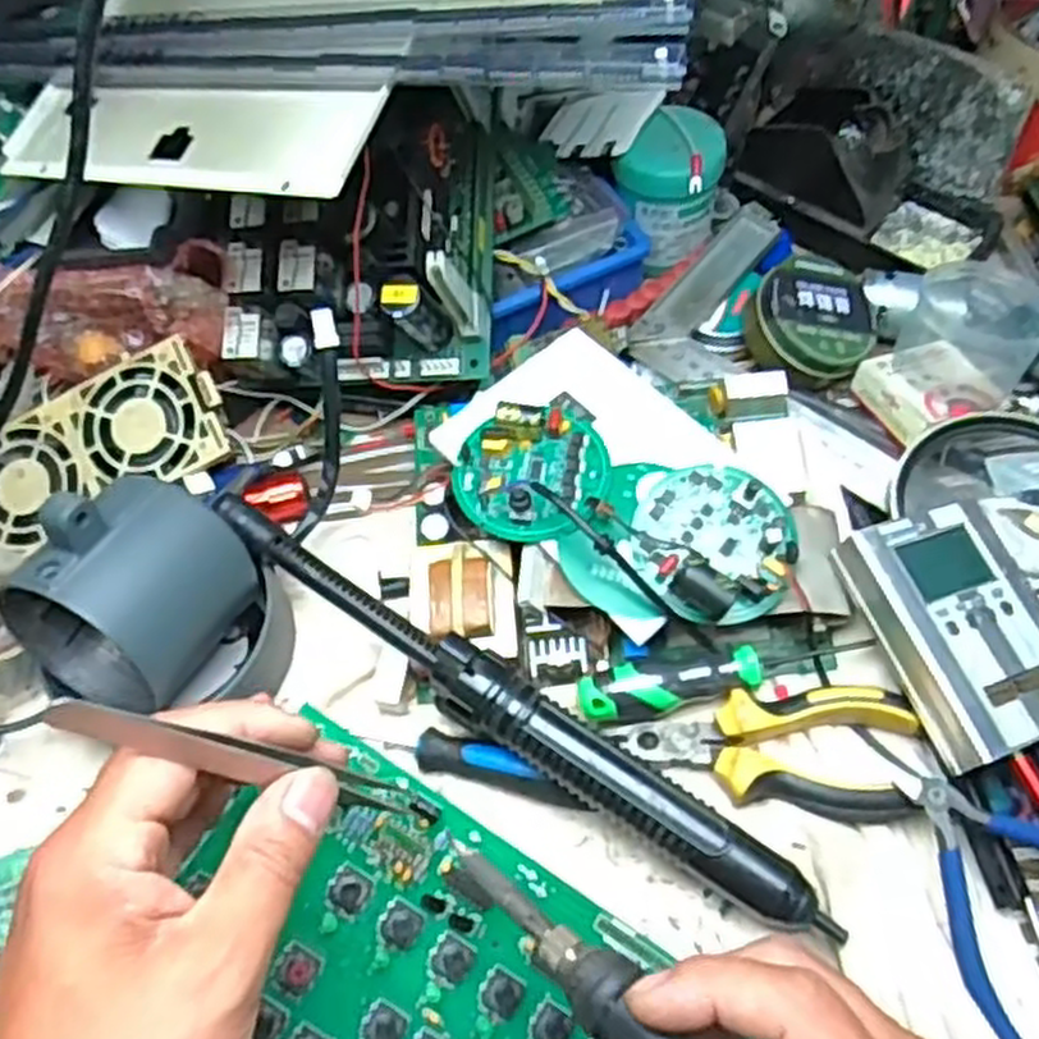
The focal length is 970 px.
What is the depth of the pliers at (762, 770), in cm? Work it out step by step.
Edge pixels: (617, 736), (915, 811)
Actual size across the line of sight ≈ 12.8 cm
Apparent size = √((915 − 617)² + (811 − 736)²) = 307 px
Distance from the camera = focal length × actual size ÷ apparent size = 970 × 12.8 ÷ 307 = 40.4 cm
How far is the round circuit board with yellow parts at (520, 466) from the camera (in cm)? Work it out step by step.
Edge pixels: (451, 469), (611, 469)
Actual size across the line of sight ≈ 7.3 cm
Apparent size = 611 − 451 = 160 px
Distance from the camera = focal length × actual size ÷ apparent size = 970 × 7.3 ÷ 160 = 44.3 cm
